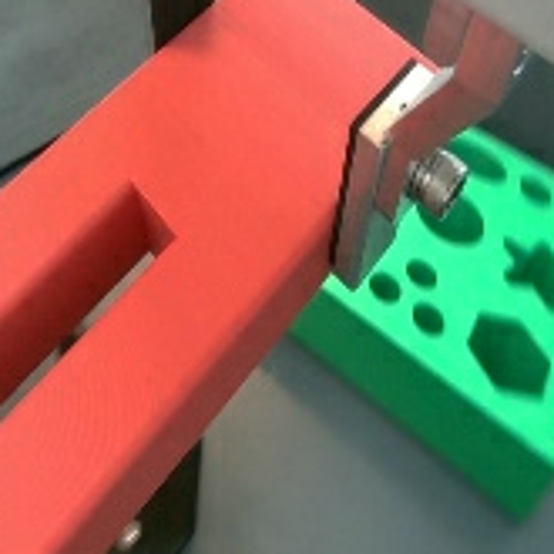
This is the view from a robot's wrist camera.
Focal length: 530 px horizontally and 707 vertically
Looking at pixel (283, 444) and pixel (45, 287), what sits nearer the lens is pixel (45, 287).
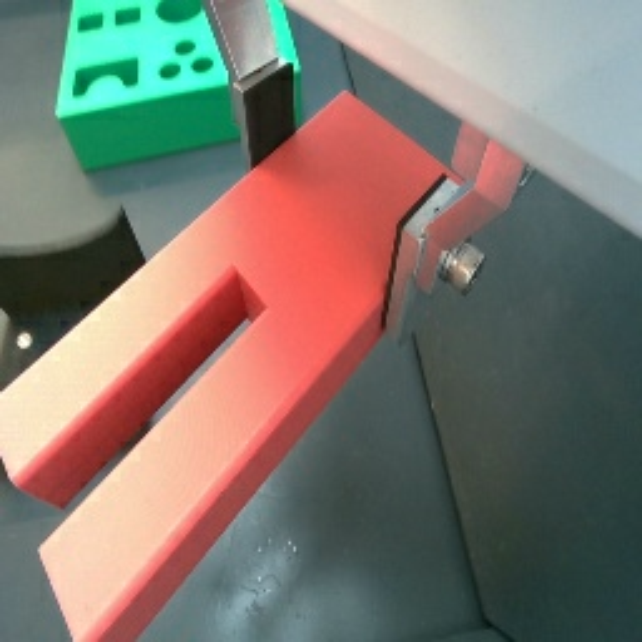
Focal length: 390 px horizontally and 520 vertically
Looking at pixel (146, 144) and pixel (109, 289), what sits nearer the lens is pixel (109, 289).
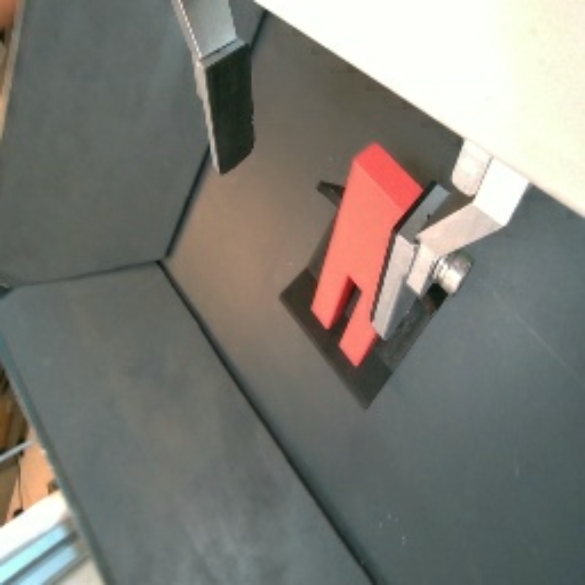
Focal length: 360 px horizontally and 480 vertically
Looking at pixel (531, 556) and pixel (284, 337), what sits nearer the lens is pixel (531, 556).
